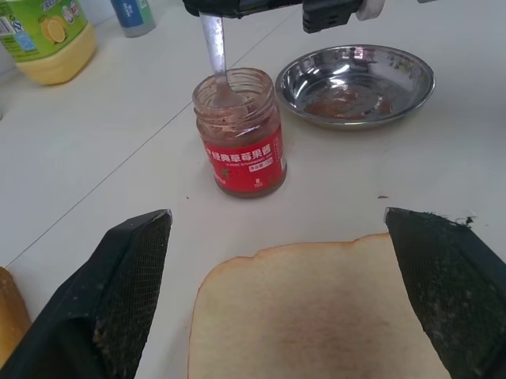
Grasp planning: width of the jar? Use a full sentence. The jar is approximately 2.0 inches in width.
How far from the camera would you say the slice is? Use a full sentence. Seen from the camera, the slice lies at a depth of 6.1 inches.
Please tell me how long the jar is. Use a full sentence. A ruler laid along the jar would read about 3.4 inches.
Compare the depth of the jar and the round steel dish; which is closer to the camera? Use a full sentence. Between the round steel dish and the jar, the nearer to the camera turns out to be the jar.
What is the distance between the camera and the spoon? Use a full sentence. The camera is separated from the spoon by 7.9 inches.
